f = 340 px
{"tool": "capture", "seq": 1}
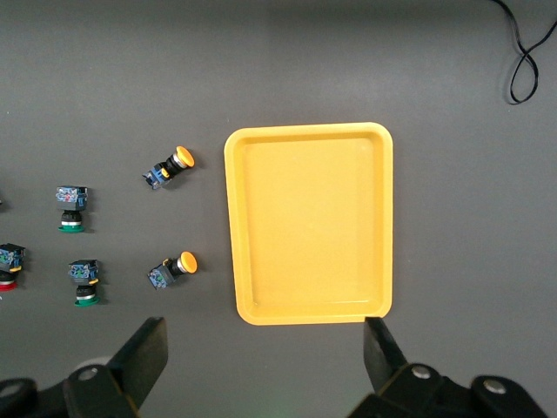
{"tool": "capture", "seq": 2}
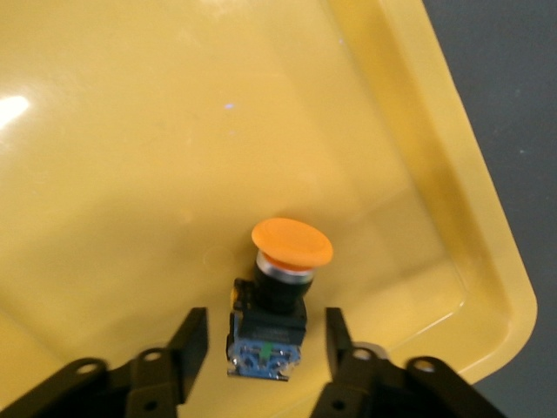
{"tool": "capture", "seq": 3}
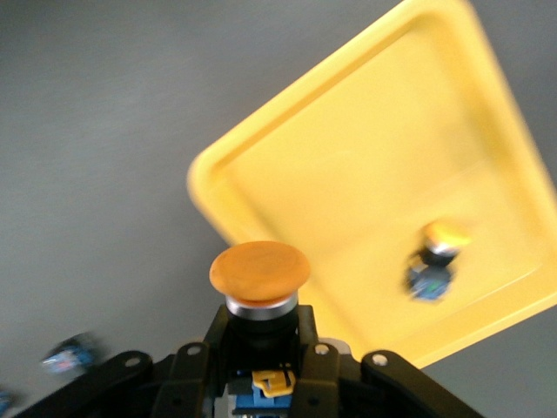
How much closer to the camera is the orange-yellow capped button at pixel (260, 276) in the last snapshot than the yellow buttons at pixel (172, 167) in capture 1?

41.7 cm.

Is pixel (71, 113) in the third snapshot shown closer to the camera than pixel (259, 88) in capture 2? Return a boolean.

False

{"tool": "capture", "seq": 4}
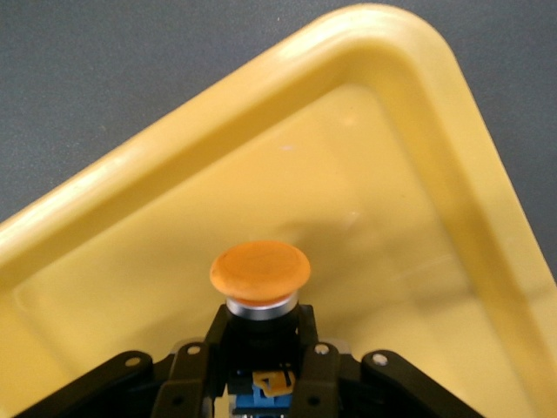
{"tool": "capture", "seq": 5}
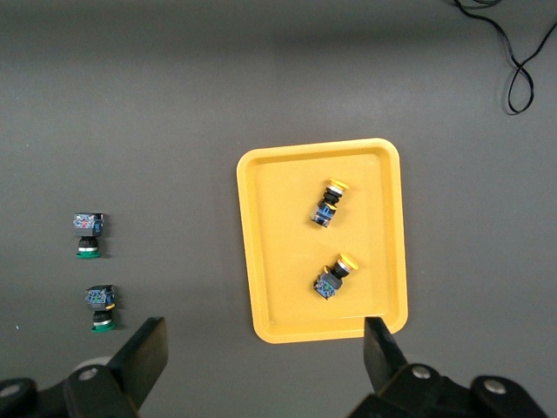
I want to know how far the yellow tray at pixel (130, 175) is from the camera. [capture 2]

15.9 cm.

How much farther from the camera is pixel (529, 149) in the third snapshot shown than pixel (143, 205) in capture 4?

13.4 cm.

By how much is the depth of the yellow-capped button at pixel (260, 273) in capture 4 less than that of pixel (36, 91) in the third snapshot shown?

17.4 cm.

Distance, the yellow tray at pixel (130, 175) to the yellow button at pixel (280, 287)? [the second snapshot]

8.8 cm.

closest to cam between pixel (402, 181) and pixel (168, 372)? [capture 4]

Pixel (168, 372).

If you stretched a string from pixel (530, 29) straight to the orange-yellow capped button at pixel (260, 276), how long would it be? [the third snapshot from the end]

31.4 cm.

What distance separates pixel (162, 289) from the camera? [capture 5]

61.1 cm.

